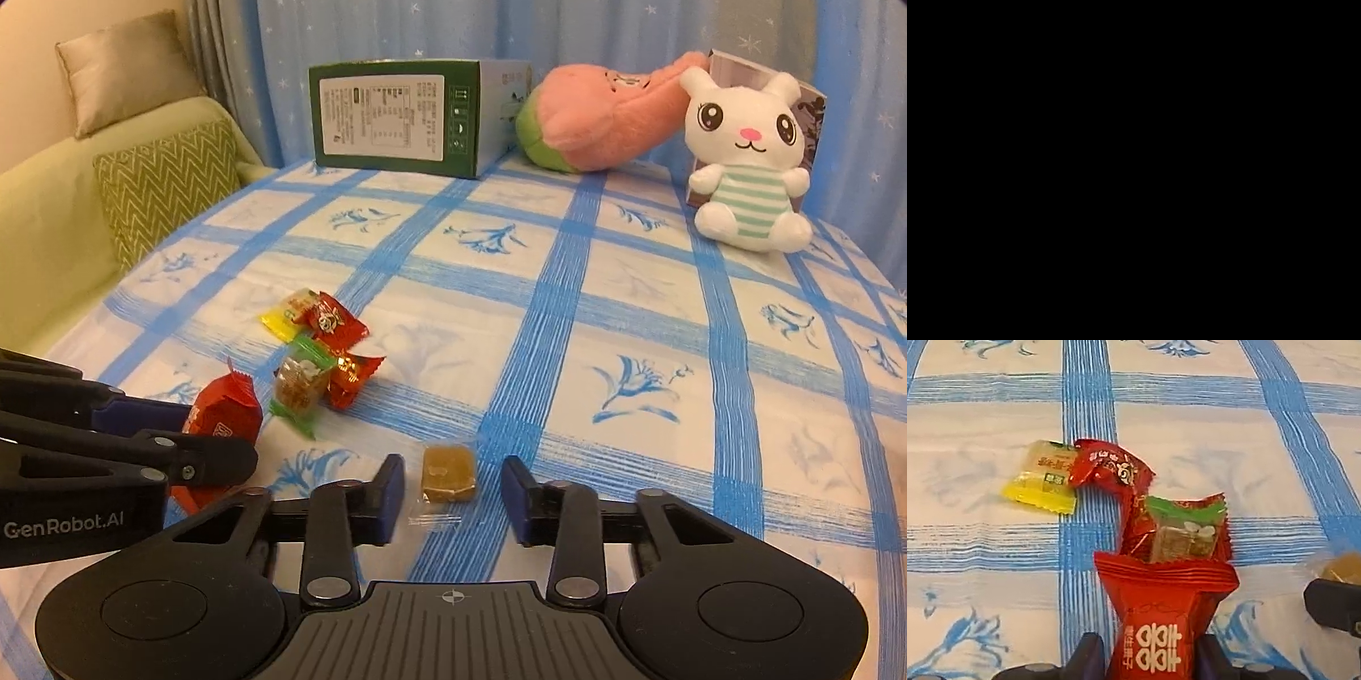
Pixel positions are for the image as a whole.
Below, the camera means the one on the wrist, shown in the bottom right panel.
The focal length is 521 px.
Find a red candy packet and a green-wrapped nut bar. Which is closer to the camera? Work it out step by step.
Red candy packet: at (1159, 635), depth ≈ 13.8 cm
Green-wrapped nut bar: at (1187, 531), depth ≈ 18.8 cm
Depths: 13.8 < 18.8
Answer: red candy packet
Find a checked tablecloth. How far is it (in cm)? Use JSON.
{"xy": [1305, 407], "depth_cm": 30.0}
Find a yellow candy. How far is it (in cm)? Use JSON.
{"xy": [1042, 483], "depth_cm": 22.2}
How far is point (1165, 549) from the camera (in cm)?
18.7
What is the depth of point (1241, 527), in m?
0.231
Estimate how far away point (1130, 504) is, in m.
0.213
